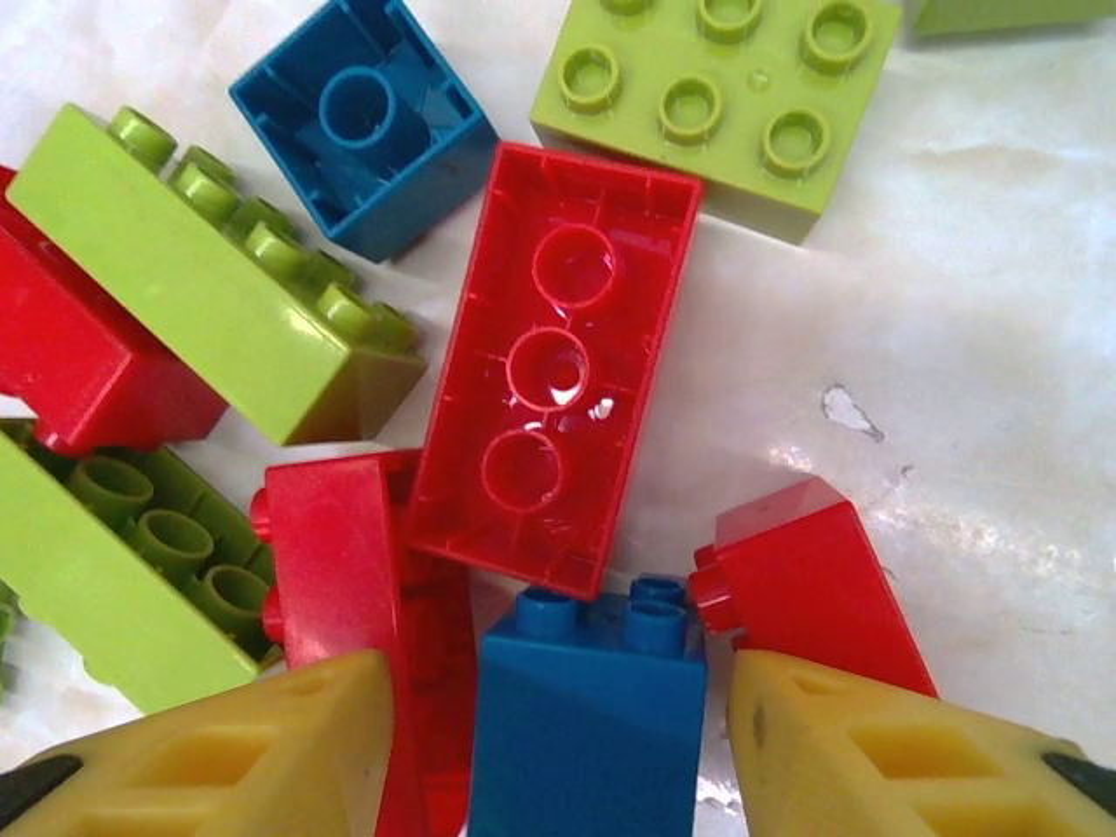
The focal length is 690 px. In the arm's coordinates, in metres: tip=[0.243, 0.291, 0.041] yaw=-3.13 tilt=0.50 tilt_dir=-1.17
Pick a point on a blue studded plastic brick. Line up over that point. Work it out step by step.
Blue studded plastic brick: pixel (590, 701)
Where the gripper would land: (562, 685)
Offset right in the picture ≈ 0.004 m
Offset up in the picture ≈ -0.002 m
Picture right, in the arm's axes = (cos(yaw), sin(yaw)) = (cos(-3.13), sin(-3.13)) = (-1.000, -0.012)
Picture up, in the arm's axes = (-sin(yaw), cos(yaw)) = (0.012, -1.000)
Move = offset right × picture right + offset up × picture up = 0.004 × (-1.000, -0.012) + (-0.002) × (0.012, -1.000) = (-0.004, 0.002) m
New position = tip + move = (0.243, 0.291) + (-0.004, 0.002) = (0.239, 0.293) m
Length of the move = √((-0.004)² + 0.002²) = 0.004 m
Already lined up (within 0.02 m)? 0.004 < 0.02, so yes
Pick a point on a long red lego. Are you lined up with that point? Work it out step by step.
Long red lego: pixel (583, 236)
Where the gripper would land: (562, 685)
Offset right in the picture ≈ 0.001 m
Offset up in the picture ≈ 0.064 m
Picture right, in the arm's axes = (cos(yaw), sin(yaw)) = (cos(-3.13), sin(-3.13)) = (-1.000, -0.012)
Picture up, in the arm's axes = (-sin(yaw), cos(yaw)) = (0.012, -1.000)
Move = offset right × picture right + offset up × picture up = 0.001 × (-1.000, -0.012) + 0.064 × (0.012, -1.000) = (0.000, -0.064) m
New position = tip + move = (0.243, 0.291) + (0.000, -0.064) = (0.243, 0.227) m
Length of the move = √(0.000² + (-0.064)²) = 0.064 m
Lined up (within 0.02 m)? 0.064 ≥ 0.02, so no
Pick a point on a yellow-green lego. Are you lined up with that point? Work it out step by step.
Yellow-green lego: pixel (206, 265)
Where the gripper would land: (562, 685)
Offset right in the picture ≈ -0.055 m
Offset up in the picture ≈ 0.060 m
Picture right, in the arm's axes = (cos(yaw), sin(yaw)) = (cos(-3.13), sin(-3.13)) = (-1.000, -0.012)
Picture up, in the arm's axes = (-sin(yaw), cos(yaw)) = (0.012, -1.000)
Move = offset right × picture right + offset up × picture up = -0.055 × (-1.000, -0.012) + 0.060 × (0.012, -1.000) = (0.056, -0.059) m
New position = tip + move = (0.243, 0.291) + (0.056, -0.059) = (0.299, 0.232) m
Length of the move = √(0.056² + (-0.059)²) = 0.081 m
Lined up (within 0.02 m)? 0.081 ≥ 0.02, so no
